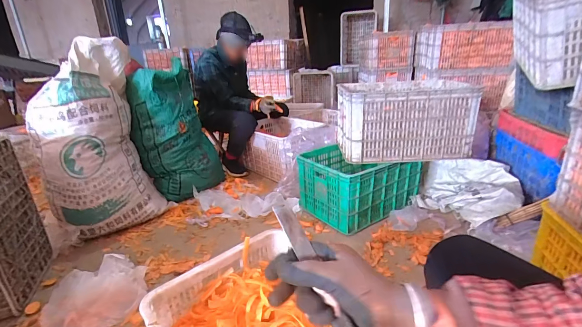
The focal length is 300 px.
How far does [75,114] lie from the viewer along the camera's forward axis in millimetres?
1149

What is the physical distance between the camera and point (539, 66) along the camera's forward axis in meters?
0.963

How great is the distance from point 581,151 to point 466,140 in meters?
0.481

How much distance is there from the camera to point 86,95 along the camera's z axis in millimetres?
1170

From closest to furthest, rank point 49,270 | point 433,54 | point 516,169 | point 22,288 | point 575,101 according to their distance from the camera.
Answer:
1. point 575,101
2. point 22,288
3. point 49,270
4. point 516,169
5. point 433,54

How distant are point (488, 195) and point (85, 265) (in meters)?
1.561

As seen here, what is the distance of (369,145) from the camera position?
1.191 metres

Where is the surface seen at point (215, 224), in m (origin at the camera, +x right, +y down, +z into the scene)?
(-0.330, 0.264, 1.315)

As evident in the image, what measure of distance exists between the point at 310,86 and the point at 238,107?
1.108 meters

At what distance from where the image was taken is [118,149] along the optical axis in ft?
4.199

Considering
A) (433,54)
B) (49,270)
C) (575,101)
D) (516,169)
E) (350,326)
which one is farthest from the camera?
(433,54)

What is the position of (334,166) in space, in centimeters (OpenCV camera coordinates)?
(21.3, 1.3, 148.0)

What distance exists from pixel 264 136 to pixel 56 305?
113.0 centimetres

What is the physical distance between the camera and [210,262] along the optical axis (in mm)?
672

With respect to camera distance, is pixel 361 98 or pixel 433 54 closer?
pixel 361 98

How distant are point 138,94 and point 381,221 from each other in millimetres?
1194

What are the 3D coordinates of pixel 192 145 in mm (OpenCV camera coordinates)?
(-496, -92, 1525)

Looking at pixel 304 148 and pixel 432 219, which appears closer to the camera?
pixel 432 219

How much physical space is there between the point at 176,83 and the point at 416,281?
1.297 meters

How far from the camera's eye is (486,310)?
27.7 centimetres

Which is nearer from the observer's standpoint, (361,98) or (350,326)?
(350,326)

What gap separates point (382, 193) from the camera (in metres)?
1.235

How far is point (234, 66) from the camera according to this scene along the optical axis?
2066mm
